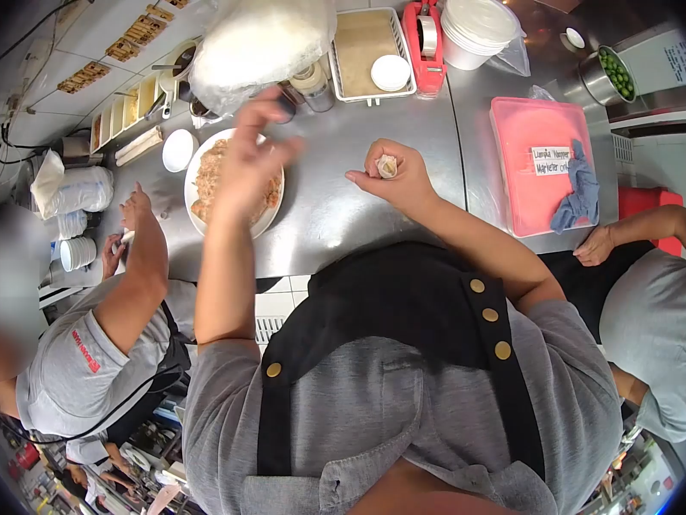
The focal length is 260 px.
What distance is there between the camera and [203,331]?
1.063 ft

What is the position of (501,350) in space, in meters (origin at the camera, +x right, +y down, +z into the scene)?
(0.128, 0.075, 0.176)

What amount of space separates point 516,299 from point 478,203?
0.276 m

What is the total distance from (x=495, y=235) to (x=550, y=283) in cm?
11.2

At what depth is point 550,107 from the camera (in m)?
0.385

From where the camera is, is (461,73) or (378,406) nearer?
(378,406)

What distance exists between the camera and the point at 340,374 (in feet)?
0.660

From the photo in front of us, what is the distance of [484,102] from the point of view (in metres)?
0.474

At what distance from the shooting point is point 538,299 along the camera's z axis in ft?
0.926

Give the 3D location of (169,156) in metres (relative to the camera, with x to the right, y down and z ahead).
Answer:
(-0.427, -0.247, 0.511)

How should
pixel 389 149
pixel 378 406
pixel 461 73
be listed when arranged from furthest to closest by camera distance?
pixel 461 73, pixel 389 149, pixel 378 406

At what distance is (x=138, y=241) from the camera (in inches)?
14.81

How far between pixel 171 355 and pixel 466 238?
2.162ft

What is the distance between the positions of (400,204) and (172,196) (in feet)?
1.975

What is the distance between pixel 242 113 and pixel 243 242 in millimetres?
145

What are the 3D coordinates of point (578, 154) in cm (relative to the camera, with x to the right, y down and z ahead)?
(56.1, -24.6, 39.9)

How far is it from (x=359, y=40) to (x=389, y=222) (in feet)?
1.397

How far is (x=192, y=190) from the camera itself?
0.498 metres

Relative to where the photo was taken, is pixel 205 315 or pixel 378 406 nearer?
pixel 378 406

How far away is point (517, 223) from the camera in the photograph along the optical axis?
1.497ft

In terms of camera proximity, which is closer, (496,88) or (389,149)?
(389,149)

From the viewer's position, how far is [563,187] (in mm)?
433

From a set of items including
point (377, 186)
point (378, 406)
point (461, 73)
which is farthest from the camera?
point (461, 73)
